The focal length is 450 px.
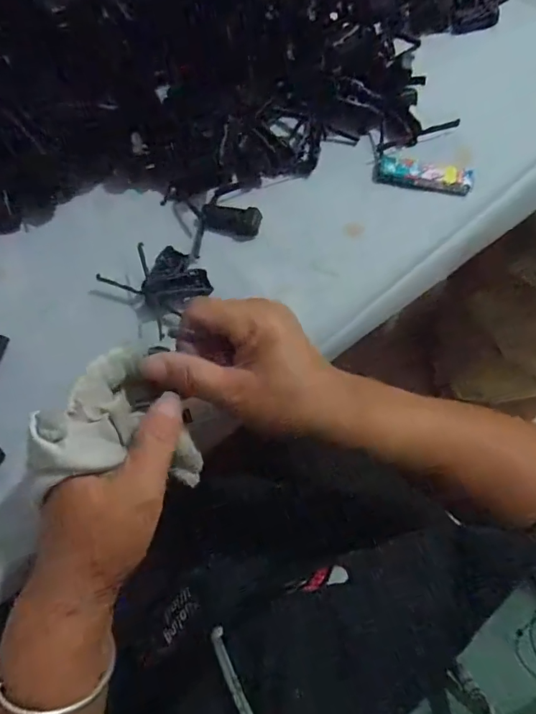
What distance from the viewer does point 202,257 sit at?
1.217ft

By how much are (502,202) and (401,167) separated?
0.11m

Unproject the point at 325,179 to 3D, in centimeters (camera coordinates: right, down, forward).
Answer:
(5.1, -15.7, 40.2)

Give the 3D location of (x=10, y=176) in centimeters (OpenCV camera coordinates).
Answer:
(-21.4, -15.0, 37.6)

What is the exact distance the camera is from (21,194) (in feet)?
1.25

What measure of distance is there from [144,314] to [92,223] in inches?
4.05

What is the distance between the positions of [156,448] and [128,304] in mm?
164

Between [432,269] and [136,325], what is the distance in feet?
0.83

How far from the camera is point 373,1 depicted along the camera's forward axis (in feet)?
1.37

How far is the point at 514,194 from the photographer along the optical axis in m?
0.43

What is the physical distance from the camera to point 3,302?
0.36m

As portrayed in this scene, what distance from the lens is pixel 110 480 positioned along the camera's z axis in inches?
8.74

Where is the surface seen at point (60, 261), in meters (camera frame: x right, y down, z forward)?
(-0.171, -0.079, 0.374)

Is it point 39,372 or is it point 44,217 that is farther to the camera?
point 44,217

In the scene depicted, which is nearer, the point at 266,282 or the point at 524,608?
the point at 524,608

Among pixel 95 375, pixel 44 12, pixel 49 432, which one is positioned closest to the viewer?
pixel 49 432

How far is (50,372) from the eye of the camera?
0.34 metres

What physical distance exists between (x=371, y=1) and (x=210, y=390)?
0.41 m

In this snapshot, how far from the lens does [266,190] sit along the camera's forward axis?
1.308 feet

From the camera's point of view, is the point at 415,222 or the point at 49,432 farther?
the point at 415,222

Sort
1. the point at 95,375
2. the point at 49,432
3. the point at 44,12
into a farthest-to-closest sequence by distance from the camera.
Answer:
the point at 44,12, the point at 95,375, the point at 49,432

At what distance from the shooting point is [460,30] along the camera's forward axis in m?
0.46

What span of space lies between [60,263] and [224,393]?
0.22 m
